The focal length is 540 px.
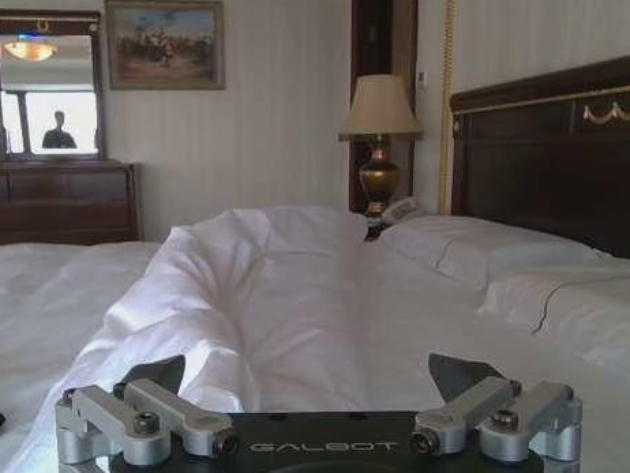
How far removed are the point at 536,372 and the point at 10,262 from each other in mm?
1435

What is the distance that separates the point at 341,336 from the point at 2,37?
3.661 m

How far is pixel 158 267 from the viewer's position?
2.122 ft

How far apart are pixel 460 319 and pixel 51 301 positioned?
3.049 ft

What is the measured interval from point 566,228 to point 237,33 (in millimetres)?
2825

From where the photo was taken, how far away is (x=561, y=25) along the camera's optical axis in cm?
181.1

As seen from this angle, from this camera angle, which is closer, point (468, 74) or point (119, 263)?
point (119, 263)

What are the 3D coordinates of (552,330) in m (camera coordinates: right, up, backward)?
(0.475, -0.189, -1.103)

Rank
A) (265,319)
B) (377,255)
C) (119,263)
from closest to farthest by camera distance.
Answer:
(265,319)
(119,263)
(377,255)

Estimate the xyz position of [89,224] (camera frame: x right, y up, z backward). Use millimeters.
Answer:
(-1423, 77, -3301)

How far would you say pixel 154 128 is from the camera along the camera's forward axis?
3767 millimetres

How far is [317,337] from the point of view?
76.1 centimetres

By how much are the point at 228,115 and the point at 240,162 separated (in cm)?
35.4

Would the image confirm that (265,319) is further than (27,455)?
Yes

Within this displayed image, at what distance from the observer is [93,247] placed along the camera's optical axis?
1842 millimetres

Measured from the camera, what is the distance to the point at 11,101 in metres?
3.483

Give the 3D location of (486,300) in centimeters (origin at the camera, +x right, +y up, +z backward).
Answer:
(40.4, -15.2, -129.8)

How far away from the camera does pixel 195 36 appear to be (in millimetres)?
3726

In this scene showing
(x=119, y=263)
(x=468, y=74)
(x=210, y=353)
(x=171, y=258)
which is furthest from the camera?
(x=468, y=74)

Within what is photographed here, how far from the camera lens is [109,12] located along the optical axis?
11.714ft

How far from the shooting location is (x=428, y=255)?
1.805m

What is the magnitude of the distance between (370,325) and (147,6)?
3.264m

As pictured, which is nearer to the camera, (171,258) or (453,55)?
(171,258)
